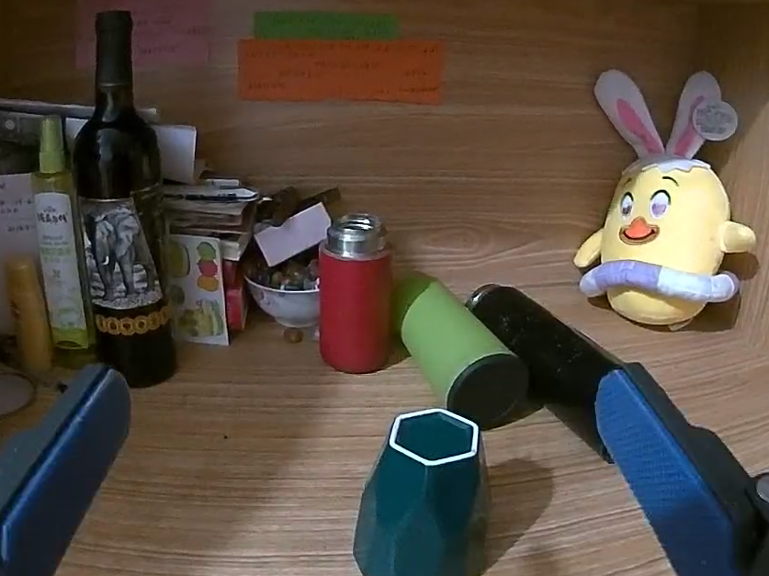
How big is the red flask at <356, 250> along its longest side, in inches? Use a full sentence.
The real-world length of the red flask at <356, 250> comes to approximately 5.3 in.
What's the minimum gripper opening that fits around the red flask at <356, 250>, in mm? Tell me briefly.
In reality, the red flask at <356, 250> is 57 mm wide.
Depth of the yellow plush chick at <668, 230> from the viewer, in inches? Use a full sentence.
From the lens, the yellow plush chick at <668, 230> is about 19.6 in away.
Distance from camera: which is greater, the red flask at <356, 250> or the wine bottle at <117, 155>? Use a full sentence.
In terms of distance to the camera, between the red flask at <356, 250> and the wine bottle at <117, 155> the larger belongs to the red flask.
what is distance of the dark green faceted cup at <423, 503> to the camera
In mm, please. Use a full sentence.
From where the picture was taken, the dark green faceted cup at <423, 503> is about 234 mm away.
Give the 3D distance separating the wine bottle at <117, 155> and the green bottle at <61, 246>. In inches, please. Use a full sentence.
The 3D distance between the wine bottle at <117, 155> and the green bottle at <61, 246> comes to 4.0 in.
